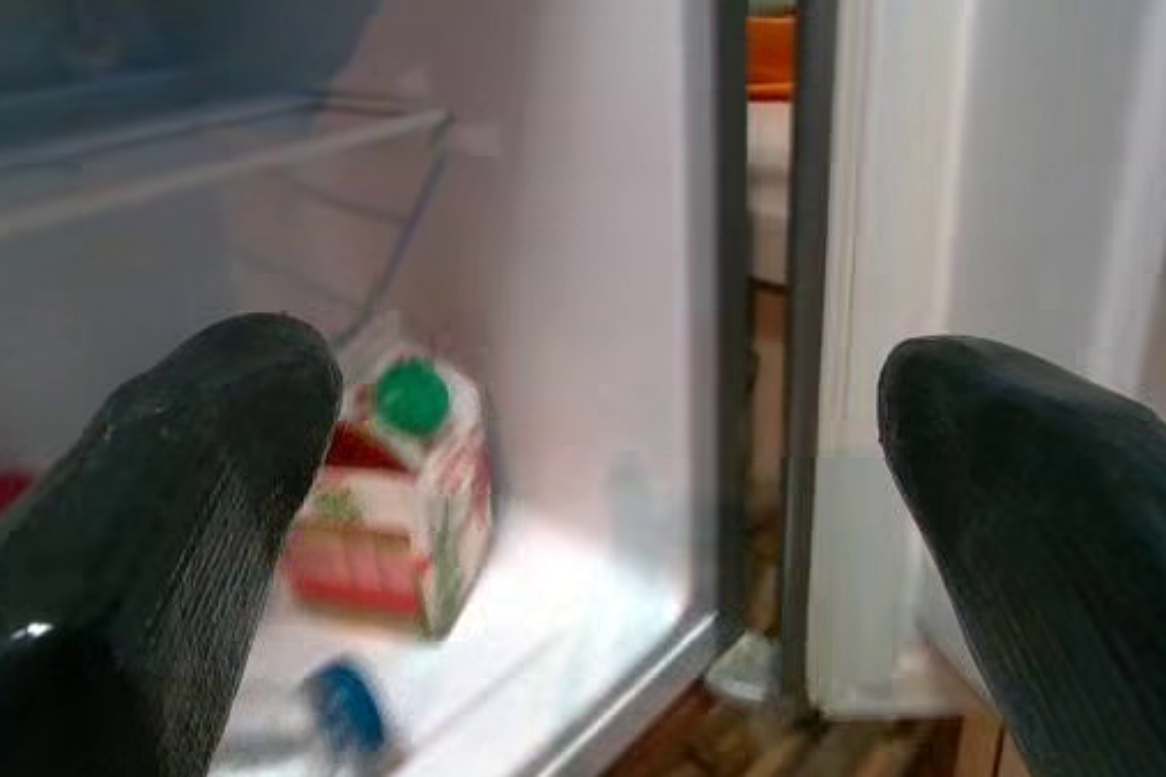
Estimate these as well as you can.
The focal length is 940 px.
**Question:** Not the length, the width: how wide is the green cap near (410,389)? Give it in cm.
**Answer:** Something like 3.1 centimetres.

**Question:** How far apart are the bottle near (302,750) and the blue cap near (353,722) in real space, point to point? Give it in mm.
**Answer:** Roughly 18 millimetres in a straight line.

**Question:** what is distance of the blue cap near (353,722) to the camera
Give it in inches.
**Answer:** 12.5 inches or so.

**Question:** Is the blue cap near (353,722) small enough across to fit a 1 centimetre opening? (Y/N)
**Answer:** N.

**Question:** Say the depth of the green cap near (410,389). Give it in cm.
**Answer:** 35.7 centimetres from the camera.

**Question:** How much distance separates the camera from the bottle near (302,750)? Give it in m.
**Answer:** I'd say 0.313 metres.

